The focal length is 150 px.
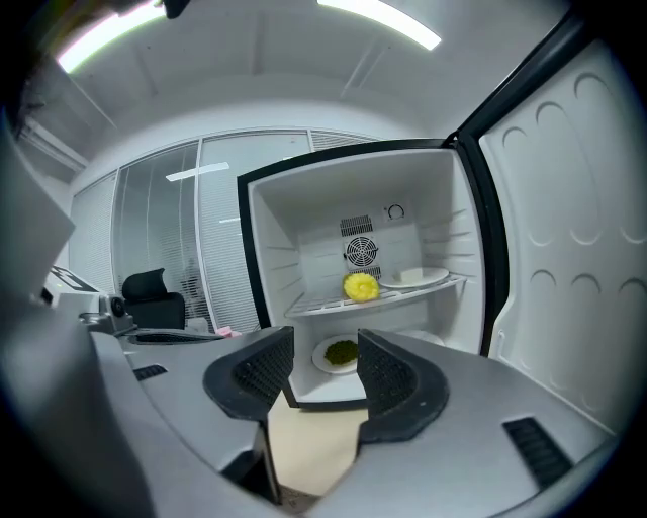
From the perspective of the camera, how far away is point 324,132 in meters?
1.421

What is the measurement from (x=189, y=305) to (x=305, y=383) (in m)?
1.366

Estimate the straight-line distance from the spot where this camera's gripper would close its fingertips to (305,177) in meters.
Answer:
0.229

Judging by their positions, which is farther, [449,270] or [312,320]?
[312,320]

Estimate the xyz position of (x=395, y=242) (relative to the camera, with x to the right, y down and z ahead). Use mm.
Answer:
(198, -36, 401)

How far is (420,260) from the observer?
0.390 meters

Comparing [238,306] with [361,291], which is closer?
[361,291]

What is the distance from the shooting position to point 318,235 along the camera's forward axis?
42.6 cm

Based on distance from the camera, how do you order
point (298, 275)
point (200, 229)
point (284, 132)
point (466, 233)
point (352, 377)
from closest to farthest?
1. point (466, 233)
2. point (352, 377)
3. point (298, 275)
4. point (200, 229)
5. point (284, 132)

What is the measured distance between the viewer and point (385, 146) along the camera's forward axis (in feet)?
0.665

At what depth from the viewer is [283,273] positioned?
0.298 meters

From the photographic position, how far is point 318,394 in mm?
236

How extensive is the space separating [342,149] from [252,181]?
15.6 cm

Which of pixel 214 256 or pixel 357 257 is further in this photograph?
pixel 214 256

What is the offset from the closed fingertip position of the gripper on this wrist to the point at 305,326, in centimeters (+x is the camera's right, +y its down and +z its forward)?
(-3.7, 11.6, 23.6)

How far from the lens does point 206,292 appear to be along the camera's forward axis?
105.9 cm

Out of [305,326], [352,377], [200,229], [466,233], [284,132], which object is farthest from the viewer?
[284,132]

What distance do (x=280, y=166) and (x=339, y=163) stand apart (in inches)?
3.70

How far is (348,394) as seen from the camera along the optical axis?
8.89 inches

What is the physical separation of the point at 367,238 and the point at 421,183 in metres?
0.191

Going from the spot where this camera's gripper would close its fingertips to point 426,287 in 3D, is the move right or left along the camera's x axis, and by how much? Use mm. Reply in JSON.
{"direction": "right", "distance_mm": 191}

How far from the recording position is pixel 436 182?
25.8cm

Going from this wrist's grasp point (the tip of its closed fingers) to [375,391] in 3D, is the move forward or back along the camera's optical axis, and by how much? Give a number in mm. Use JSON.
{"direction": "back", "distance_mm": 33}

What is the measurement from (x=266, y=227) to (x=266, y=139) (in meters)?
1.536

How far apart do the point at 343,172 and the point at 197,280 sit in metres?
1.402

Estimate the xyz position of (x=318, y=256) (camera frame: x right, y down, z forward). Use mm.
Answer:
(-15, 3, 427)

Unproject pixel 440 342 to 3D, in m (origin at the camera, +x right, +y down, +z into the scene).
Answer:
(0.263, 0.198, 0.270)
